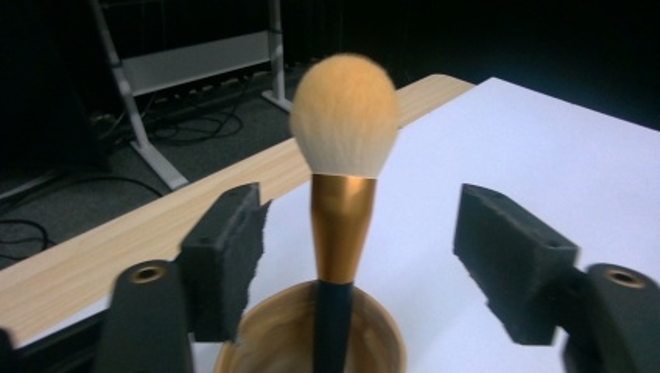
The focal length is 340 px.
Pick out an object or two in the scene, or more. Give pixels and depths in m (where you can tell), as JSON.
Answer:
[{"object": "dark handle", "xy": [332, 328], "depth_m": 0.143}, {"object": "small round tan wooden cup", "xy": [312, 344]}]

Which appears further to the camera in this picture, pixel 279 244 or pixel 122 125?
pixel 122 125

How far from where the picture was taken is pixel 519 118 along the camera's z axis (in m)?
0.457

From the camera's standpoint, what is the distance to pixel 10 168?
121.4 centimetres

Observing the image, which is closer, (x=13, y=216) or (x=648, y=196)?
(x=648, y=196)

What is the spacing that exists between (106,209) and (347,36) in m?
1.241

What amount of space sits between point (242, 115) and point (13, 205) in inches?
40.41

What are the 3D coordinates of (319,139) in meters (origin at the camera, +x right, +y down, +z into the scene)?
(-0.003, -0.016, 0.114)

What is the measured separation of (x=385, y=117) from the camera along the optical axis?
0.114 metres

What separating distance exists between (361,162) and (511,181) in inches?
11.64

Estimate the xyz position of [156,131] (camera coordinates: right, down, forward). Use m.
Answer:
(-0.865, -0.277, 1.675)

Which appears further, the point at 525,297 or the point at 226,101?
the point at 226,101

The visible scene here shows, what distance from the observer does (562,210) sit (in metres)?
0.322

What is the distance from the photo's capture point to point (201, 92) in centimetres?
201.1

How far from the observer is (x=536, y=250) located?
69 mm

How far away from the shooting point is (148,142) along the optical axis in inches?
59.64

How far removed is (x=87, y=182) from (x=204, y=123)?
1.925ft

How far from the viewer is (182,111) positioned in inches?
72.24
